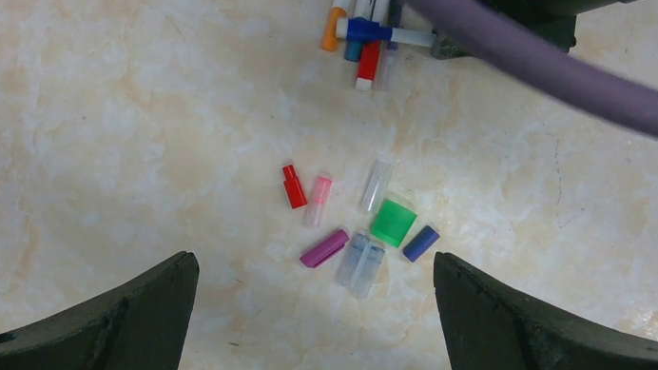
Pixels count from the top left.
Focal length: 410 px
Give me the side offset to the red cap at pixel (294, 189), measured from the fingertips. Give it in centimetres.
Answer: 1.5 cm left.
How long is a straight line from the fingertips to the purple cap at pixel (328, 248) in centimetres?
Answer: Approx. 17.8 cm.
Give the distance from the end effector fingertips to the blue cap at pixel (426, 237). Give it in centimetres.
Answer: Approx. 19.1 cm.
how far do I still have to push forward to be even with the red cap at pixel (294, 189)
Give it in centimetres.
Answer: Approx. 13.8 cm.
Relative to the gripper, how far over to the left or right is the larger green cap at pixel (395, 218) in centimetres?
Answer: 6.2 cm right.
